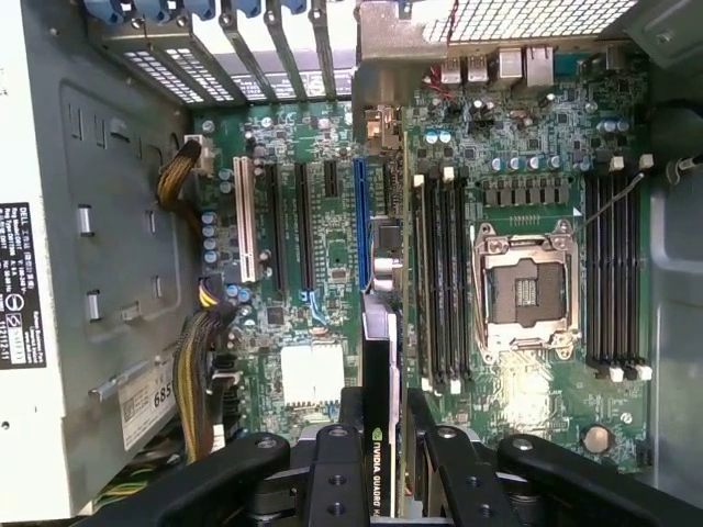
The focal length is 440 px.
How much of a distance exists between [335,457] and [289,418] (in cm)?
23.7

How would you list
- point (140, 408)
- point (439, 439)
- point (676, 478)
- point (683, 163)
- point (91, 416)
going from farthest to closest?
point (676, 478)
point (683, 163)
point (140, 408)
point (91, 416)
point (439, 439)

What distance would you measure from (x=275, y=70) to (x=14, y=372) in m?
0.194

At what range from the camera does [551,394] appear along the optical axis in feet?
1.050

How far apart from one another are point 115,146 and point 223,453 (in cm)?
18.0

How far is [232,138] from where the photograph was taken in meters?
0.305

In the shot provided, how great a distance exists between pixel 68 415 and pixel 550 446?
180 millimetres

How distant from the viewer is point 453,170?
0.292 meters

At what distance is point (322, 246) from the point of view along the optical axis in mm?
310

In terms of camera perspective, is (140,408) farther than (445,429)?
Yes

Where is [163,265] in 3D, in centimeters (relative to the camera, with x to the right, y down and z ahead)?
(-11.6, -0.2, 26.5)

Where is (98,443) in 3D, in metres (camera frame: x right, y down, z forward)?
(-0.115, 0.080, 0.195)

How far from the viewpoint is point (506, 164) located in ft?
0.999

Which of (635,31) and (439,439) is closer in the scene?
(439,439)

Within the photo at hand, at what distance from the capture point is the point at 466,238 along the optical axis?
310 mm

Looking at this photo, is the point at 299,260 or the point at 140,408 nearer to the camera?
the point at 140,408

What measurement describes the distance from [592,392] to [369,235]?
204mm

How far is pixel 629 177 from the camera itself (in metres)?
0.305

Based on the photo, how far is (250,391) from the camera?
32.0 cm

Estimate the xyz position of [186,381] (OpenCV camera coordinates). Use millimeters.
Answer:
(-91, 62, 237)

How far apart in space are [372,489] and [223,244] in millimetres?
203

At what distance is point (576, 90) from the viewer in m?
0.301

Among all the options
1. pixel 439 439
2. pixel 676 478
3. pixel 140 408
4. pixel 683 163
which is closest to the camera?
pixel 439 439
